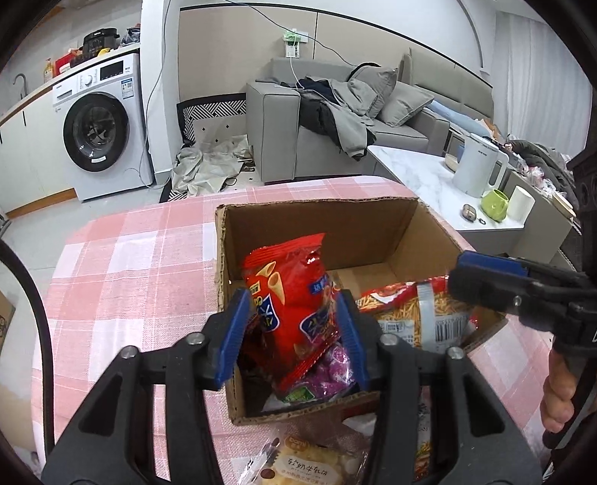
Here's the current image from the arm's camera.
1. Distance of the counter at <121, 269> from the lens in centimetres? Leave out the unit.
30.5
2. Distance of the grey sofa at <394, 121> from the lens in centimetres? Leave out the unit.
176.9
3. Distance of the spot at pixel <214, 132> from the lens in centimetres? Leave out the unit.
214.4
